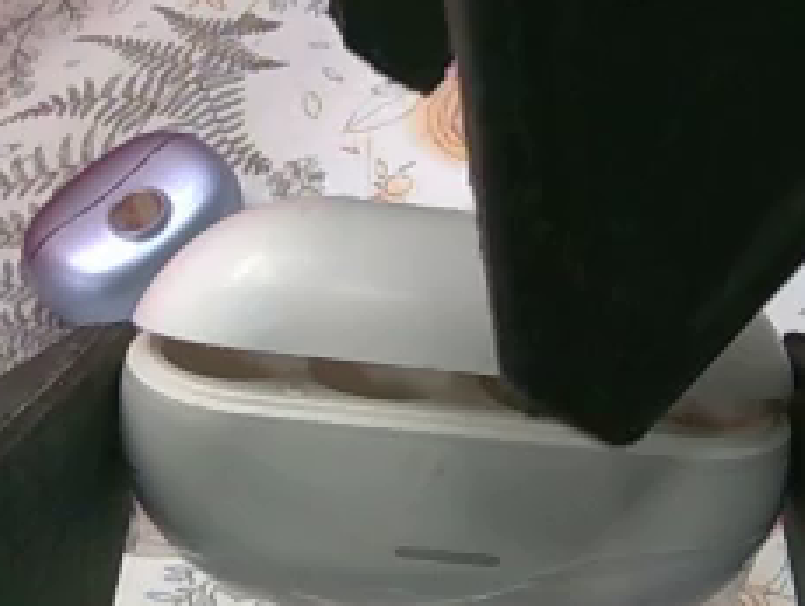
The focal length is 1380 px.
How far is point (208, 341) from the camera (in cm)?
12.7
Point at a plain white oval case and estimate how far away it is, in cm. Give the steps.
Position in the image: (334, 450)
Opposite edges: (122, 383), (784, 449)
Size in pixels = sqrt((784 - 122)^2 + (449 - 383)^2) = 665 px
Physical size: about 6.3 cm
Depth = focal length * physical size / size in pixels = 1380 * 6.3 / 665 = 13.1 cm
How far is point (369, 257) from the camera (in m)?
0.130
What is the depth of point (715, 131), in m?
0.094
